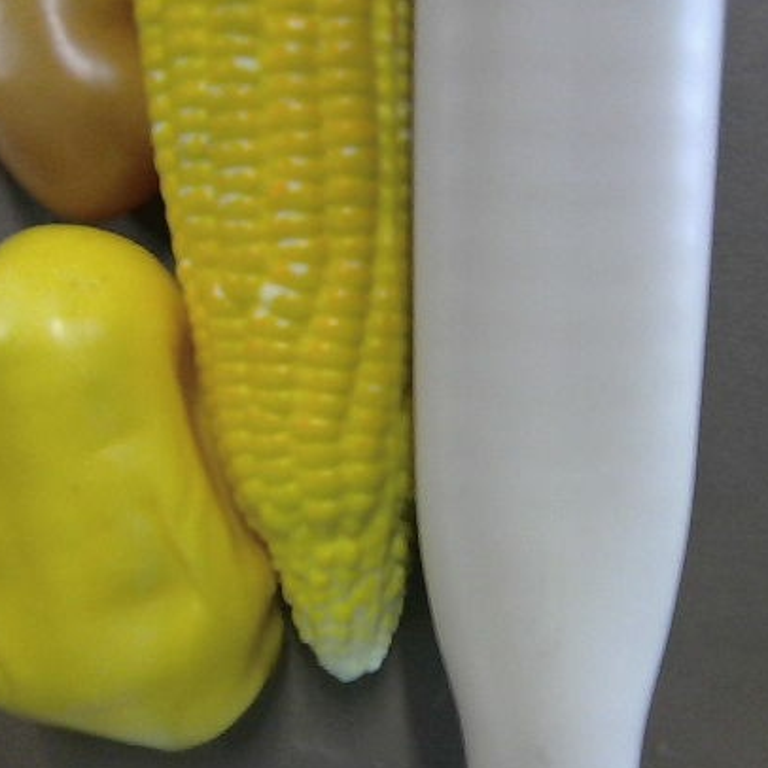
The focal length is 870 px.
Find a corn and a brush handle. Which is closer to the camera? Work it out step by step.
Corn: pixel (277, 91), depth ≈ 12.4 cm
Brush handle: pixel (566, 133), depth ≈ 9.8 cm
Comparison: 9.8 < 12.4
Closer: brush handle
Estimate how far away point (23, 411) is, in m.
0.133
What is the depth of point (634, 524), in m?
0.106
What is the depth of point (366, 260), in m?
0.127
